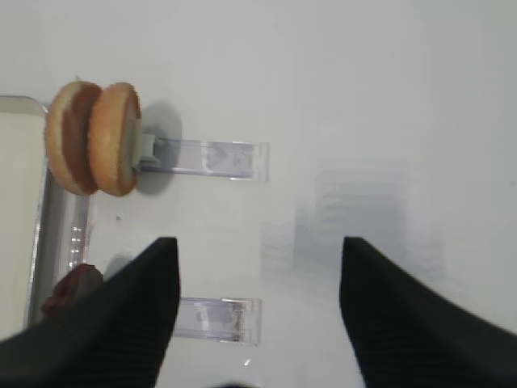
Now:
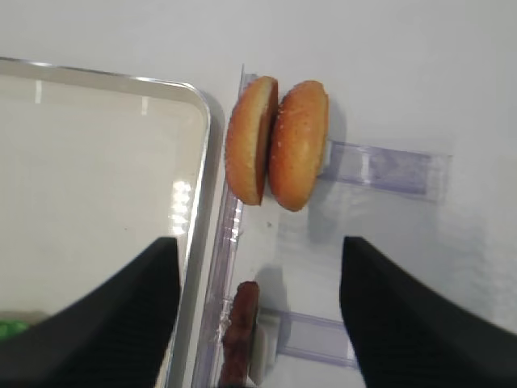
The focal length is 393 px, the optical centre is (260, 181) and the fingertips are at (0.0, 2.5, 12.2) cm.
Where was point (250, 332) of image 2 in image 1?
[69, 300]
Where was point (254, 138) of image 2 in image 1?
[58, 130]
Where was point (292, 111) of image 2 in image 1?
[96, 106]
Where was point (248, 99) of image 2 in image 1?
[57, 98]
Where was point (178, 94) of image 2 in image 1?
[20, 106]
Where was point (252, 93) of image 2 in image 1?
[61, 93]
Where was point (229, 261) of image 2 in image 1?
[82, 255]
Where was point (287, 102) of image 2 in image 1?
[96, 100]
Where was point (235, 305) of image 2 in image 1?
[62, 281]
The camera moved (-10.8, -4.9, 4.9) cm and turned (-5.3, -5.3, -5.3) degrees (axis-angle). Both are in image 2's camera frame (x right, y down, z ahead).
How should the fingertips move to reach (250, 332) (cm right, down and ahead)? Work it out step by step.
In image 1: (69, 300)
Lens distortion: small
Corrected for the turn = (69, 300) rotated by (5.3, 5.3, 5.3) degrees = (108, 242)
Parallax in x = 108 - 250 = -142 px
Pixels from centre = 108 - 260 = -152 px
Depth = (focal length × move right - pixels from centre × move ahead) / parallax = (393 × (-10.8) - (-152) × 4.9) / (-142) = (-4244.4 - (-744.8)) / (-142) = -3499.6 / (-142) = 24.6 cm
Right of the camera = (x - centre x) × depth / focal length = (250 - 260) × 24.6 / 393 = -0.6 cm
Down from the camera = (y - centre y) × depth / focal length = (332 - 181) × 24.6 / 393 = 9.5 cm
From the fingertips = (right, down, depth) - fingertips = (-0.6, 9.5, 24.6) - (0.0, 2.5, 12.2) = (-0.6, 7.0, 12.4) cm
Is that point where the fingertips would close? no
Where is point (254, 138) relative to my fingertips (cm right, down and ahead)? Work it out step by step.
In image 1: (58, 130)
Lens distortion: small
Corrected for the turn = (58, 130) rotated by (5.3, 5.3, 5.3) degrees = (106, 79)
Parallax in x = 106 - 254 = -148 px
Pixels from centre = 106 - 260 = -154 px
Depth = (focal length × move right - pixels from centre × move ahead) / parallax = (393 × (-10.8) - (-154) × 4.9) / (-148) = (-4244.4 - (-754.6)) / (-148) = -3489.8 / (-148) = 23.6 cm
Right of the camera = (x - centre x) × depth / focal length = (254 - 260) × 23.6 / 393 = -0.4 cm
Down from the camera = (y - centre y) × depth / focal length = (138 - 181) × 23.6 / 393 = -2.6 cm
From the fingertips = (right, down, depth) - fingertips = (-0.4, -2.6, 23.6) - (0.0, 2.5, 12.2) = (-0.4, -5.1, 11.4) cm
Is that point where the fingertips would close? no
